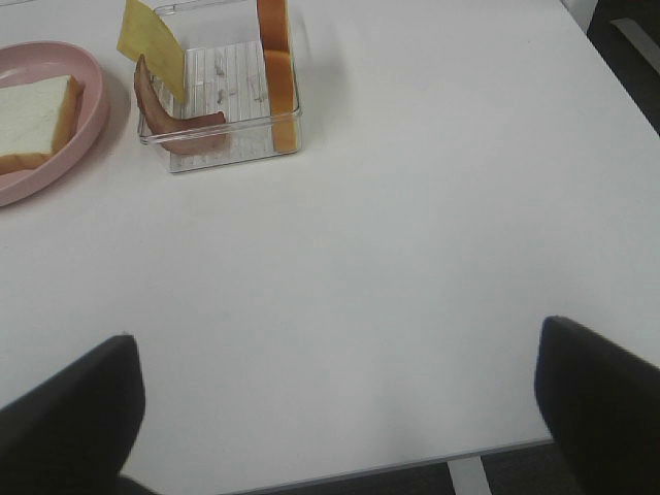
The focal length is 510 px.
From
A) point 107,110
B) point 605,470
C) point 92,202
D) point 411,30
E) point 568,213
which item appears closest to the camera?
point 605,470

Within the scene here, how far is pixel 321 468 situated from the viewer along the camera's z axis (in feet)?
1.001

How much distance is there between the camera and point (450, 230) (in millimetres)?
390

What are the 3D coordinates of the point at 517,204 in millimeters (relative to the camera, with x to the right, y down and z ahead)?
(144, -18, 398)

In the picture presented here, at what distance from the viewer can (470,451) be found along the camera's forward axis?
303mm

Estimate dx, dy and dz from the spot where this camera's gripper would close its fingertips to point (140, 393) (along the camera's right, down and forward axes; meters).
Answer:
(-0.044, 0.007, -0.001)

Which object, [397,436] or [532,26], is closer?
[397,436]

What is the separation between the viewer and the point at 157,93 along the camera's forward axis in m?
0.472

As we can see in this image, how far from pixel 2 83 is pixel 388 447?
519 mm

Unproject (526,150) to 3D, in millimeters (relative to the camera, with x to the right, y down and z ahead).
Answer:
(162, -65, 428)

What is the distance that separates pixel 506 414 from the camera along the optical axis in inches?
12.29

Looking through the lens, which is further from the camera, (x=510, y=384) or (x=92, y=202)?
(x=92, y=202)

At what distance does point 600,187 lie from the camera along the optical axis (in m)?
0.400

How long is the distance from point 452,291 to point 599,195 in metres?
0.142

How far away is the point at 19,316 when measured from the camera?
0.386 metres

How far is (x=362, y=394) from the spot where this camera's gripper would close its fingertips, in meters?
0.220

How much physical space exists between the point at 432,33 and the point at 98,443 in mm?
512

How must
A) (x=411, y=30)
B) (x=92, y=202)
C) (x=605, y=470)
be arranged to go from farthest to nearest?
(x=411, y=30), (x=92, y=202), (x=605, y=470)

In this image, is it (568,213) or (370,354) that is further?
(568,213)

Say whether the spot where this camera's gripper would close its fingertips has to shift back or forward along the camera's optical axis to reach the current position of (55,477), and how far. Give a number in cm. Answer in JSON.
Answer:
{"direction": "back", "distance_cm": 3.5}

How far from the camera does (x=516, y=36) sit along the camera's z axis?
0.511 meters

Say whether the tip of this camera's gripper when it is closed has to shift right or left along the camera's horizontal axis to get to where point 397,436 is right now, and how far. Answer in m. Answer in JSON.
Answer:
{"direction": "right", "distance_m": 0.040}

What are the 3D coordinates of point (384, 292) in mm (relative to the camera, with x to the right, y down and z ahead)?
(38, 45, 366)

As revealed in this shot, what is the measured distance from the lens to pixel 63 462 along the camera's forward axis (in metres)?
0.088

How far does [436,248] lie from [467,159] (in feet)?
0.303

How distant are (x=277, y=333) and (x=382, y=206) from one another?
0.130 m

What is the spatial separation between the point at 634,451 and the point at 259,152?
388 millimetres
